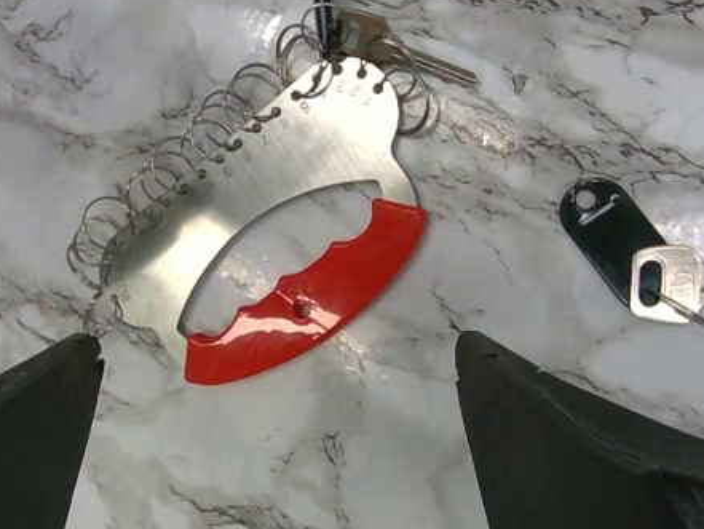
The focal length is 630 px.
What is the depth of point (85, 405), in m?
0.14
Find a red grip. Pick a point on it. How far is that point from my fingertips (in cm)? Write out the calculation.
Where the fingertips would meet: at (273, 347), depth ≈ 14.9 cm
Red grip: at (304, 296), depth ≈ 24.3 cm
Ahead = object depth - fingertip depth = 24.3 - 14.9 = 9.4 cm
Right of the fingertips ≈ 0.8 cm
Down from the fingertips ≈ -0.7 cm
Distance = √(ahead² + right² + down²) = √(9.4² + 0.8² + (-0.7)²) = 9.5 cm
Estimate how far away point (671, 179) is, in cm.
19.8
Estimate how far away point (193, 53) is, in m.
0.26
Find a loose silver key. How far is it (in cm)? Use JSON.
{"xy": [687, 285], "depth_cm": 19.6}
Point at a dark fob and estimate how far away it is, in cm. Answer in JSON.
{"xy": [597, 219], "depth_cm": 20.5}
